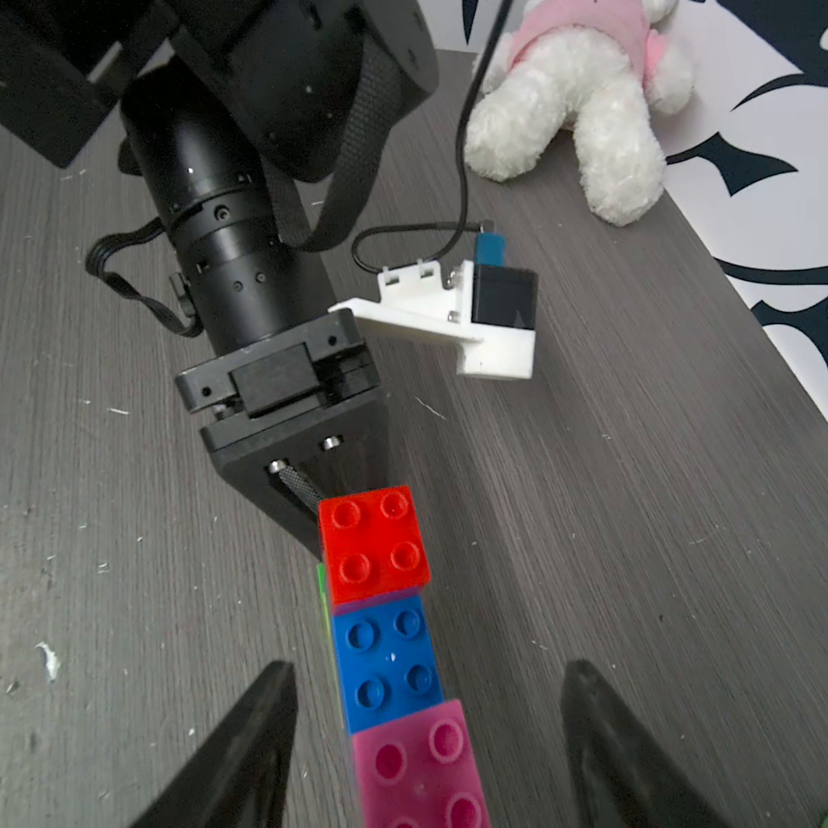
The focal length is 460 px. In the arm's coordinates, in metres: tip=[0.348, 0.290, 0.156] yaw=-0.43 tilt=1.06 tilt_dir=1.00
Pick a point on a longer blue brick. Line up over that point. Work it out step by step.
Longer blue brick: pixel (386, 664)
Spot straight below the gripper: (401, 702)
Offset right in the image ≈ -0.005 m
Offset up in the image ≈ 0.010 m
Image right, in the arm's axes = (cos(yaw), sin(yaw)) = (cos(-0.43), sin(-0.43)) = (0.909, -0.417)
Image up, in the arm's axes = (-sin(yaw), cos(yaw)) = (0.417, 0.909)
Move = offset right × image right + offset up × image up = -0.005 × (0.909, -0.417) + 0.010 × (0.417, 0.909) = (0.000, 0.011) m
New position = tip + move = (0.348, 0.290) + (0.000, 0.011) = (0.348, 0.301) m
Length of the move = √(0.000² + 0.011²) = 0.011 m
Already lined up (within 0.02 m)? 0.011 < 0.02, so yes
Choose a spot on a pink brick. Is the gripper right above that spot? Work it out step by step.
Pink brick: pixel (418, 764)
Spot straight below the gripper: (401, 702)
Offset right in the image ≈ 0.004 m
Offset up in the image ≈ -0.015 m
Image right, in the arm's axes = (cos(yaw), sin(yaw)) = (cos(-0.43), sin(-0.43)) = (0.909, -0.417)
Image up, in the arm's axes = (-sin(yaw), cos(yaw)) = (0.417, 0.909)
Move = offset right × image right + offset up × image up = 0.004 × (0.909, -0.417) + (-0.015) × (0.417, 0.909) = (-0.003, -0.015) m
New position = tip + move = (0.348, 0.290) + (-0.003, -0.015) = (0.345, 0.275) m
Length of the move = √((-0.003)² + (-0.015)²) = 0.015 m
Lined up (within 0.02 m)? 0.015 < 0.02, so yes
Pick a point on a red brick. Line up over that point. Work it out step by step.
Red brick: pixel (374, 543)
Spot straight below the gripper: (401, 702)
Offset right in the image ≈ -0.014 m
Offset up in the image ≈ 0.040 m
Image right, in the arm's axes = (cos(yaw), sin(yaw)) = (cos(-0.43), sin(-0.43)) = (0.909, -0.417)
Image up, in the arm's axes = (-sin(yaw), cos(yaw)) = (0.417, 0.909)
Move = offset right × image right + offset up × image up = -0.014 × (0.909, -0.417) + 0.040 × (0.417, 0.909) = (0.004, 0.042) m
New position = tip + move = (0.348, 0.290) + (0.004, 0.042) = (0.352, 0.332) m
Length of the move = √(0.004² + 0.042²) = 0.042 m
Already lined up (within 0.02 m)? 0.042 ≥ 0.02, so no
